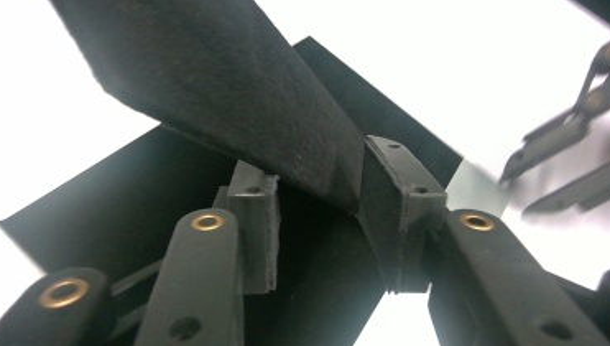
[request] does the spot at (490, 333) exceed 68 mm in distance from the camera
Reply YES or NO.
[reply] NO.
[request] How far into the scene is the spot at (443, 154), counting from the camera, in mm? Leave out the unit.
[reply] 187
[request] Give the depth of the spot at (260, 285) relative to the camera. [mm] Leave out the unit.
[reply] 80
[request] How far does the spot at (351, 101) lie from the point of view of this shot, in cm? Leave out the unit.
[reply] 18.5
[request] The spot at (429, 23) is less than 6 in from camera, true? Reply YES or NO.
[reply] NO.
